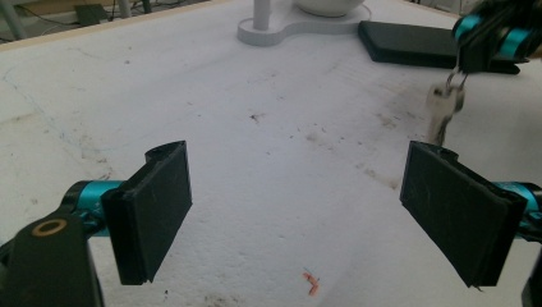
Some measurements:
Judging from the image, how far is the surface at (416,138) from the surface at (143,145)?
Estimated: 21.5 cm.
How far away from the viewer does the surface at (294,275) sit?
The depth is 14.0 cm.
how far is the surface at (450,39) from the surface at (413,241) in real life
Best guess: 32.8 cm.
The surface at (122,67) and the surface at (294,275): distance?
They're about 25.7 cm apart.
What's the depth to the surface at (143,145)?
Estimated at 19.8 cm.
